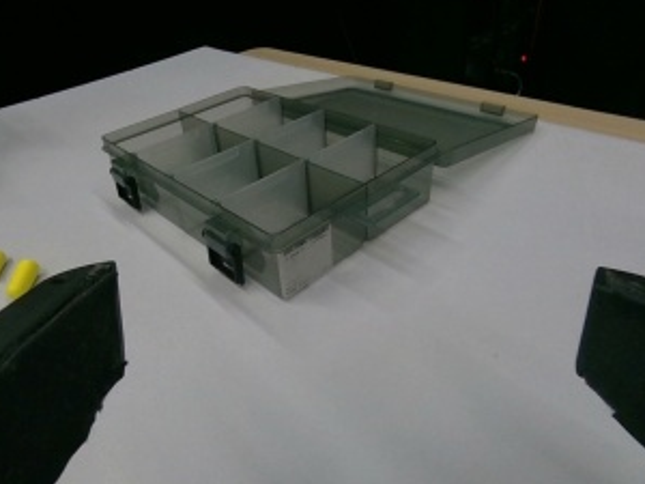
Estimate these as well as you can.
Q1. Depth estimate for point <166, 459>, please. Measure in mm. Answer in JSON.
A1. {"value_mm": 173}

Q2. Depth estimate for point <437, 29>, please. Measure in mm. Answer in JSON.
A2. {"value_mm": 1306}

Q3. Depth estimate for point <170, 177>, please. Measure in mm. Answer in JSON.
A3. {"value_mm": 265}

